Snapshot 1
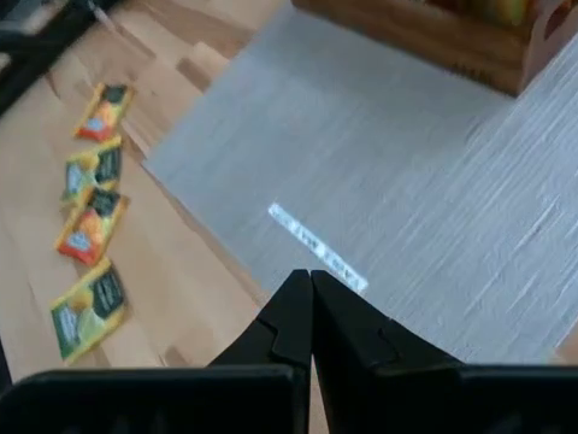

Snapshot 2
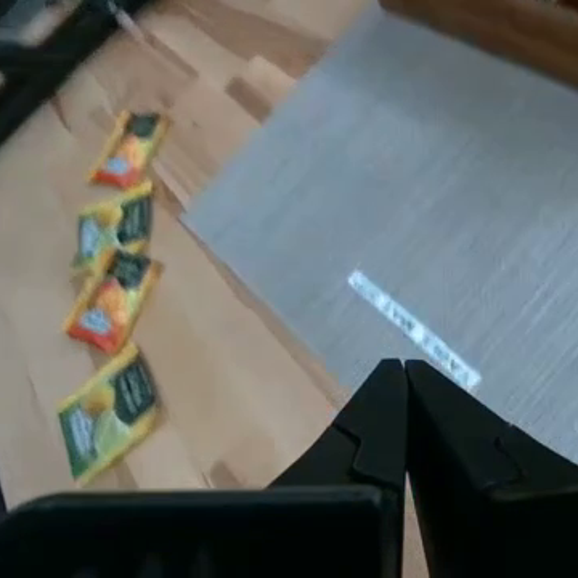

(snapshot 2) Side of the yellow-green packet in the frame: left.
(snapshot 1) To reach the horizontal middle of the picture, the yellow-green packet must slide right.
